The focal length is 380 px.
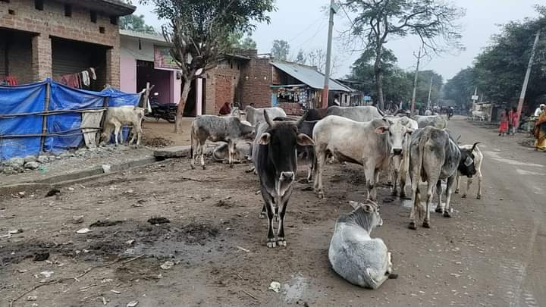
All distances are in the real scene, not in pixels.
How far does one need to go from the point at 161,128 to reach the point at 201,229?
40.0ft

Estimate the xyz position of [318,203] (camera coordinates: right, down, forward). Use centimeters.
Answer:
(84, 92, 691)

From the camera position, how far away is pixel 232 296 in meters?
3.60

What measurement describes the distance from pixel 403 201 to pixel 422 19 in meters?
25.0

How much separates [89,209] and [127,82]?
42.2ft

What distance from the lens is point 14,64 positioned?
14.3m

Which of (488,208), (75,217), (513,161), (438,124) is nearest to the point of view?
(75,217)

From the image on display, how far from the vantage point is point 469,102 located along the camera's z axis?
3086 inches

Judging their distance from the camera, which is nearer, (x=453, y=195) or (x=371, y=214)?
(x=371, y=214)

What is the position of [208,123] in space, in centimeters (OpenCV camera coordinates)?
(-178, -81, 1037)

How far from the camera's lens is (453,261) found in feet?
14.8

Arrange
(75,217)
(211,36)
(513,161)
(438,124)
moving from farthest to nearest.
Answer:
(211,36) → (513,161) → (438,124) → (75,217)

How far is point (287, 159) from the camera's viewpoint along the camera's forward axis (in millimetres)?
4477

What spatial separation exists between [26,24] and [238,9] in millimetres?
8072

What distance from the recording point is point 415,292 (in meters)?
3.76

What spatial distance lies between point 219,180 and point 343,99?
25560 mm

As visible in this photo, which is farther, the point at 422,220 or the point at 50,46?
the point at 50,46

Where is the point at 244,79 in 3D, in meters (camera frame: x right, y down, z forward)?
(-1.94, -5.02, 25.72)

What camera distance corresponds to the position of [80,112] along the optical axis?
1049cm

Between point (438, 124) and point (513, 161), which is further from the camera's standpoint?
point (513, 161)

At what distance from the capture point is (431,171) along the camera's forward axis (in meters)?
5.58

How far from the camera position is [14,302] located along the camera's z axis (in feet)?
11.1

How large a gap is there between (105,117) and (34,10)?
4.41 metres
